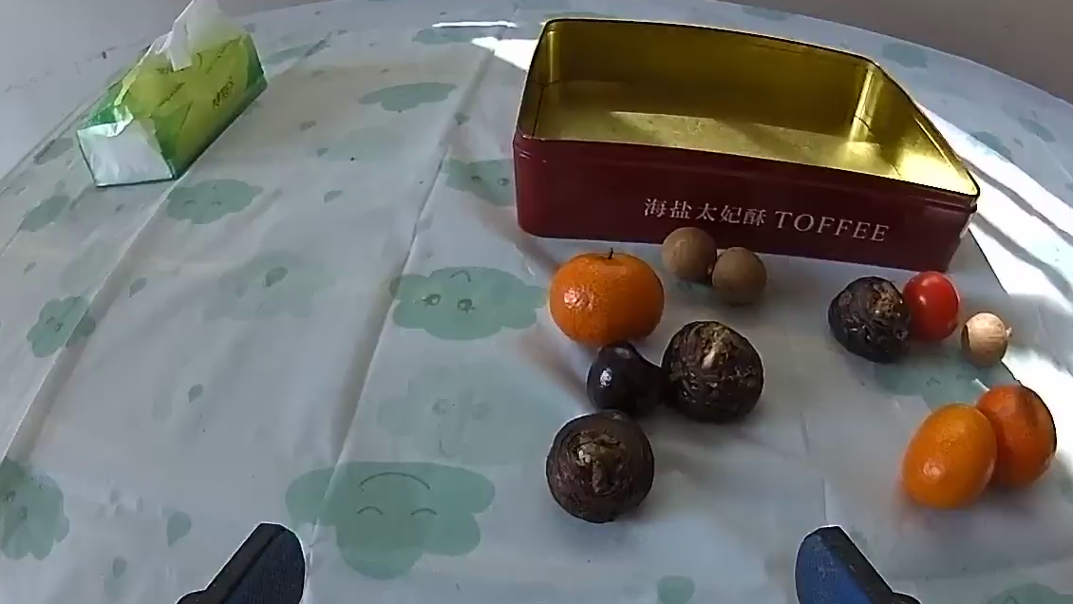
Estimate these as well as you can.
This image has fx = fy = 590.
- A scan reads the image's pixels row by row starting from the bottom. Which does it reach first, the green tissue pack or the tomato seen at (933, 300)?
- the tomato
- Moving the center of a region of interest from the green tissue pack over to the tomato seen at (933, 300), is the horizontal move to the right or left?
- right
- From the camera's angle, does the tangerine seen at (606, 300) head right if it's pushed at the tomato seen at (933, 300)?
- yes
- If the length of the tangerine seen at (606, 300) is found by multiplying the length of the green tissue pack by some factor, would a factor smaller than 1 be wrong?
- no
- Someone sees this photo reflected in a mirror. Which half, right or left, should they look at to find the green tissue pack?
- right
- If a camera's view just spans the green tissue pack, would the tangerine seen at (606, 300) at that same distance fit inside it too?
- yes
